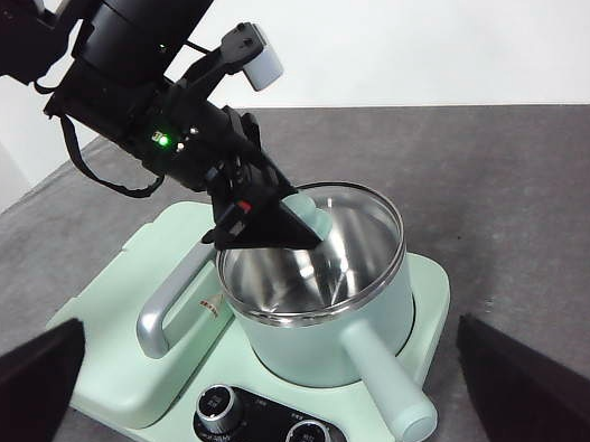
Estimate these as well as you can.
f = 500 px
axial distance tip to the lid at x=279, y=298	10 inches.
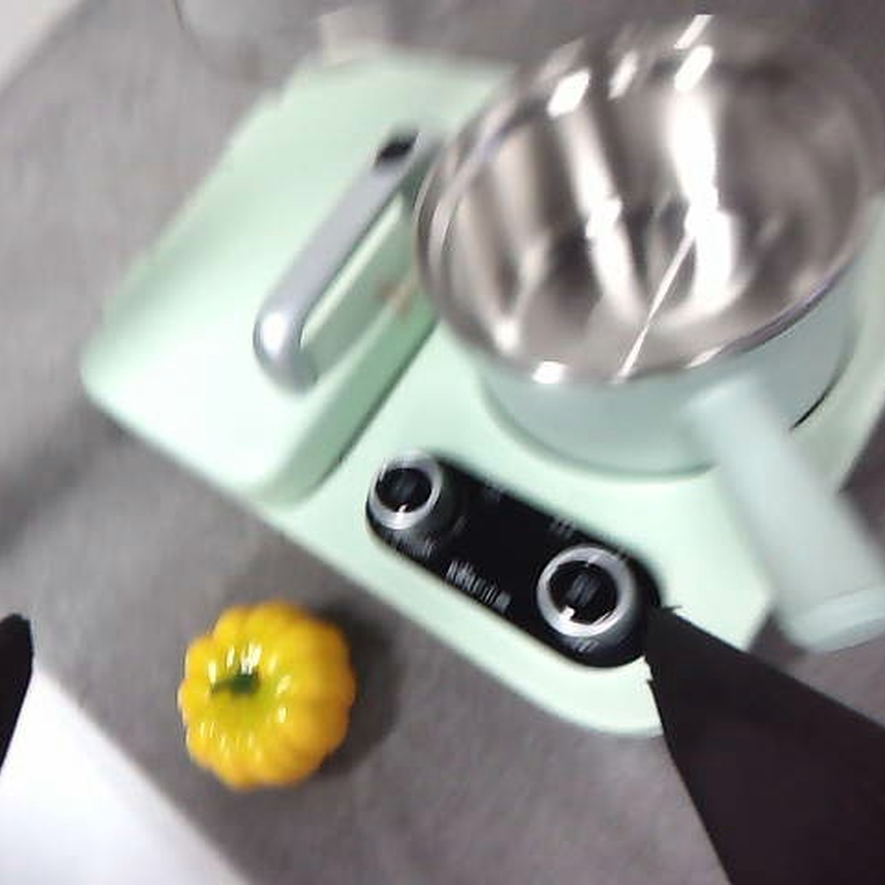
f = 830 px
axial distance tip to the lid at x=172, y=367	12 inches.
